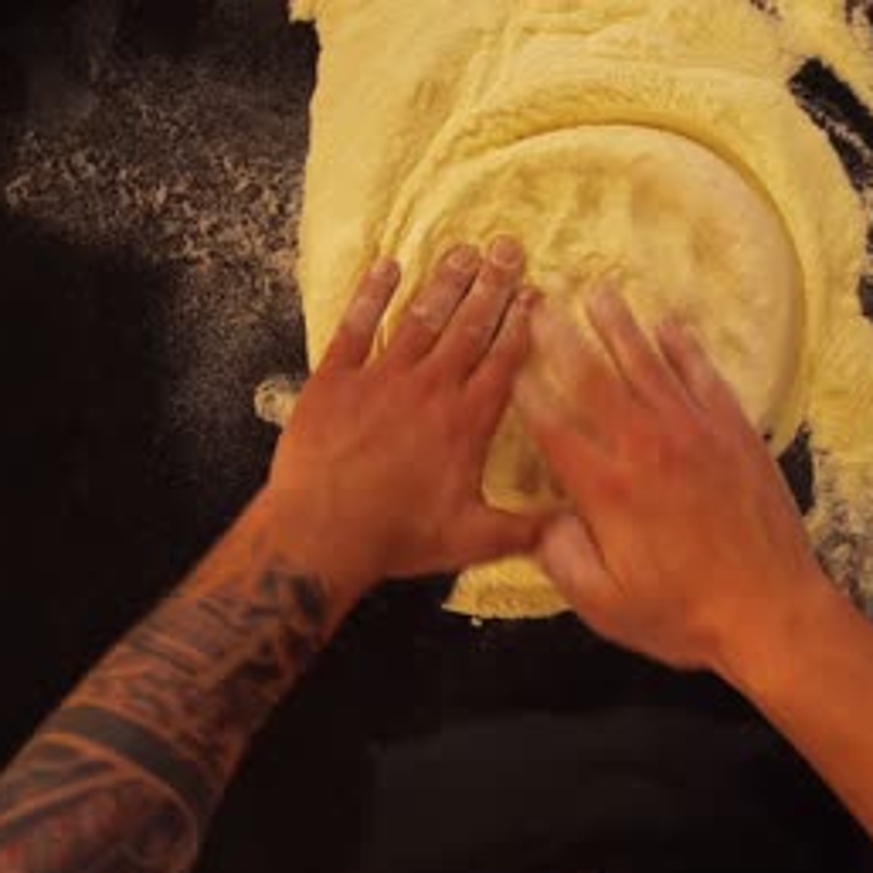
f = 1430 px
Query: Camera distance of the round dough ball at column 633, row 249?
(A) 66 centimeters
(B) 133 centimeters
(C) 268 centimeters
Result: A
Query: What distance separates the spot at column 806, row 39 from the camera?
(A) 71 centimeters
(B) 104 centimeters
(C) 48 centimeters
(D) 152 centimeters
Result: A
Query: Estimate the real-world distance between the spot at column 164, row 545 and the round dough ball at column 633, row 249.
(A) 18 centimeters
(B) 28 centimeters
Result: B
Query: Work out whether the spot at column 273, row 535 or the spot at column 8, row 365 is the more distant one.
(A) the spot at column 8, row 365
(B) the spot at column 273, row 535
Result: A
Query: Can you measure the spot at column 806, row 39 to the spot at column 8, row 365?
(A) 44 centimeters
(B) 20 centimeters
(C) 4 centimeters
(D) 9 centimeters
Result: A
